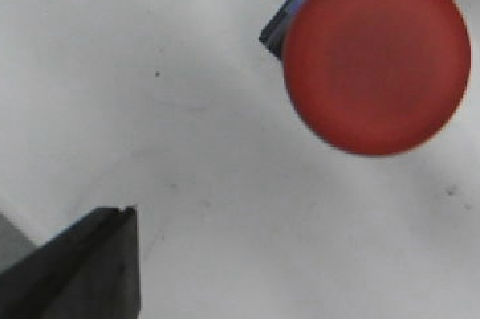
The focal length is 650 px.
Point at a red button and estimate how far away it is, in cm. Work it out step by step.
Position in the image: (378, 48)
Edges: (283, 59), (470, 59)
Span in the image = 470 - 283 = 187 px
Actual span ≈ 3.8 cm
Distance = focal length * actual span / span in the image = 650 * 3.8 / 187 = 13.2 cm
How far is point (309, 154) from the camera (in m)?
0.208
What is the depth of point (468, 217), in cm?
21.8
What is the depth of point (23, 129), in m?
0.196
